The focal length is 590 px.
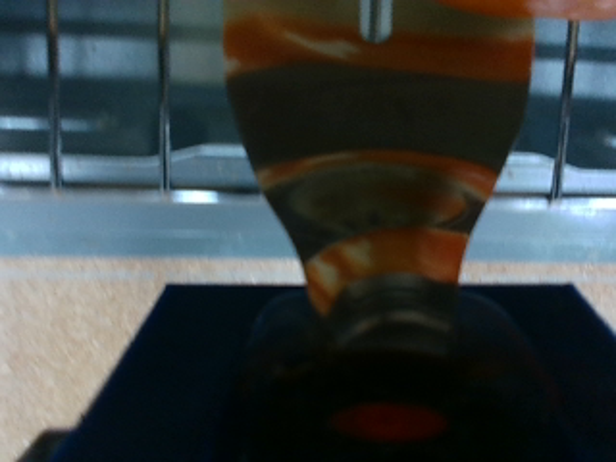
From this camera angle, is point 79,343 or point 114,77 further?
point 79,343

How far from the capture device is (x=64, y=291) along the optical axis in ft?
0.775

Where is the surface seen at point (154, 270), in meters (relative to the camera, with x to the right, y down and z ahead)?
(-0.066, 0.016, 0.239)

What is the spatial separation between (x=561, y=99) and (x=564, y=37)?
0.057 ft

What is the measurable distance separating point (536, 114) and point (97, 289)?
0.575 feet

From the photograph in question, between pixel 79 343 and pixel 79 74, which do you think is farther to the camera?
pixel 79 343

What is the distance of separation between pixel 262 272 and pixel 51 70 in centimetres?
11.9

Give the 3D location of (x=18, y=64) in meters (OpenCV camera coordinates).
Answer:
(-0.076, -0.042, 0.150)

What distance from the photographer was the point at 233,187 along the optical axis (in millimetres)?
162

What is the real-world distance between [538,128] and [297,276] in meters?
0.117

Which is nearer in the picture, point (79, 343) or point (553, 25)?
point (553, 25)

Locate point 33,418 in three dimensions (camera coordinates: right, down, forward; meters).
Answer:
(-0.117, 0.077, 0.243)

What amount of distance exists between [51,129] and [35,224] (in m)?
0.028

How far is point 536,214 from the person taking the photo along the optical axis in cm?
17.7

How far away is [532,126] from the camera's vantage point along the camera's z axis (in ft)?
0.545

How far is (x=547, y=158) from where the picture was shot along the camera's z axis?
0.168 meters

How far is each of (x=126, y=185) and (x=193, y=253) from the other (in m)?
0.027

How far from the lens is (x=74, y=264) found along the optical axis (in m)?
0.235

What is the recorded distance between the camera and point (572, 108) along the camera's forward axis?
0.168 m

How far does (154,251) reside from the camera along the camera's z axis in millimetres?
170

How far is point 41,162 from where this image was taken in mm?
153
